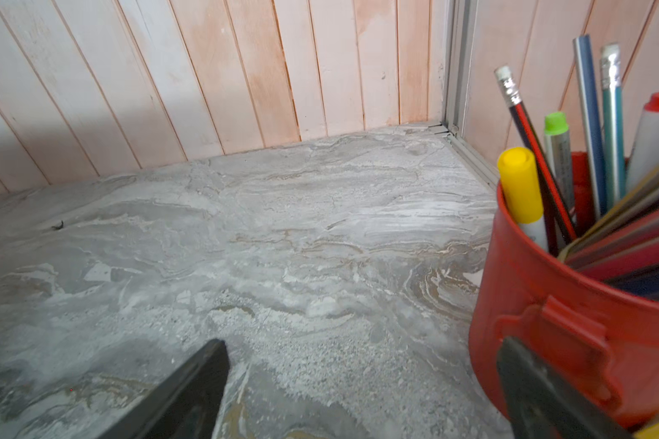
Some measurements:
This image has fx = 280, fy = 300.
(1) How much should the hand move in the plane normal to the approach direction to point right at the red pencil cup at (x=590, y=339)? Report lengths in cm.
Solution: right 7.8 cm and up 0.2 cm
(2) Looking down the gripper's axis, how far ahead of the tips is the red pencil cup at (x=590, y=339)? Report lengths in cm.
Solution: 0.5 cm
